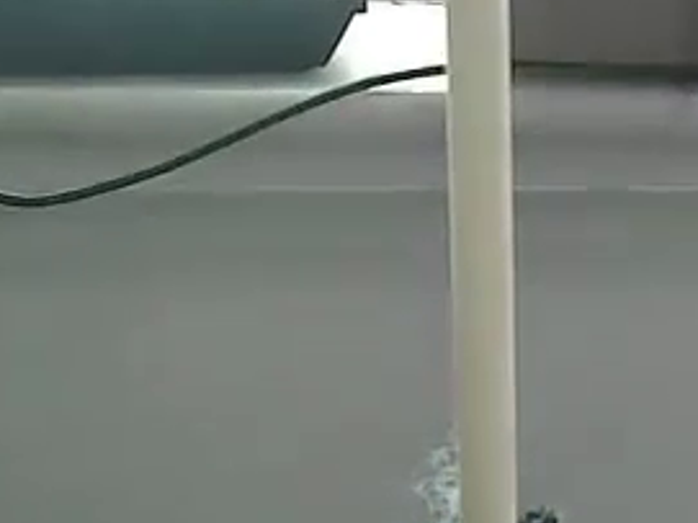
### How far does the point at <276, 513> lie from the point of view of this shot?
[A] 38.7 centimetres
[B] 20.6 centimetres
[A]

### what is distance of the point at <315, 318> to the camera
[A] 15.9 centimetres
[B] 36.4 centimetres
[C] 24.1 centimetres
[B]

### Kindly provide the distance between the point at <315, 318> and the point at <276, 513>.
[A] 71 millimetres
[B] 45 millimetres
[A]

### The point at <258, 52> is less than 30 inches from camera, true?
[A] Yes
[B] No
[A]

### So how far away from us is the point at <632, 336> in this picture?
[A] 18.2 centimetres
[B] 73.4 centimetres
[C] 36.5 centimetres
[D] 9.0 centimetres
[C]

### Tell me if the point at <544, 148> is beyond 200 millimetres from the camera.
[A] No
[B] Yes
[B]

